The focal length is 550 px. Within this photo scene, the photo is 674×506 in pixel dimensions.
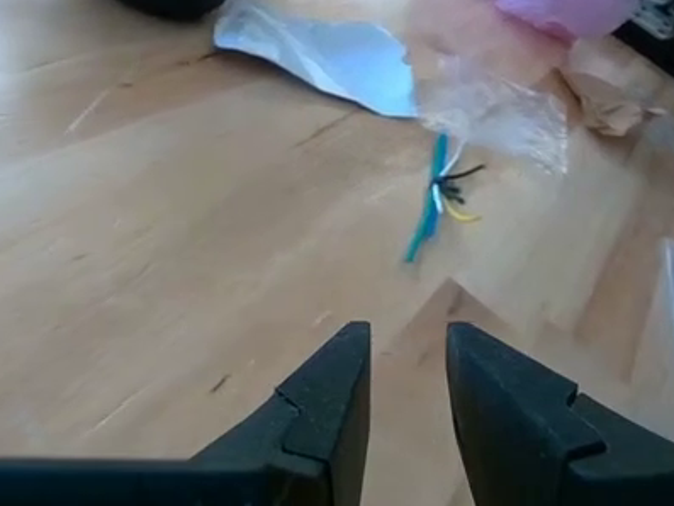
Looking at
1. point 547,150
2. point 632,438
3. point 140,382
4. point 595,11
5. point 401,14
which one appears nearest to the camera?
point 632,438

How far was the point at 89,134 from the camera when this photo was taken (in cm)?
20.7

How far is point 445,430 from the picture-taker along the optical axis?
18.0 cm

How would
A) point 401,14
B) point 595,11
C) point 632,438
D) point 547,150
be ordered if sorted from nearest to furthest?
point 632,438, point 547,150, point 401,14, point 595,11

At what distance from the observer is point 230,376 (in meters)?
0.165

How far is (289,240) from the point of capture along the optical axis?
210mm

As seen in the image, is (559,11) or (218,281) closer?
(218,281)

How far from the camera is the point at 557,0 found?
0.440 meters

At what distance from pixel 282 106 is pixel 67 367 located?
0.531 feet

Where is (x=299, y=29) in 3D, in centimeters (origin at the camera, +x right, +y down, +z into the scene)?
(-2.1, -12.3, 30.4)

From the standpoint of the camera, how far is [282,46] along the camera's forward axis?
0.948 ft

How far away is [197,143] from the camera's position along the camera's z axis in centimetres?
22.6

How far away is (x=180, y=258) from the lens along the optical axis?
18.6 cm

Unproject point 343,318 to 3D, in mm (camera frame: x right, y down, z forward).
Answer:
(2, 23, 195)

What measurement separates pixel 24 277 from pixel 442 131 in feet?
0.724

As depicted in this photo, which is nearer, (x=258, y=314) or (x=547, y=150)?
(x=258, y=314)

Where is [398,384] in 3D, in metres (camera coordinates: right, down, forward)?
(0.021, 0.044, 0.185)

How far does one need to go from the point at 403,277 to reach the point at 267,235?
56mm

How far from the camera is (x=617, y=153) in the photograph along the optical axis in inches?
14.94

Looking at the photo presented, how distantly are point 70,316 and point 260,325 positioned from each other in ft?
0.183

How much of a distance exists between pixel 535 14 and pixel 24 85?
400 mm

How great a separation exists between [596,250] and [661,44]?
392 millimetres

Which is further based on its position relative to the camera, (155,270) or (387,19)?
(387,19)
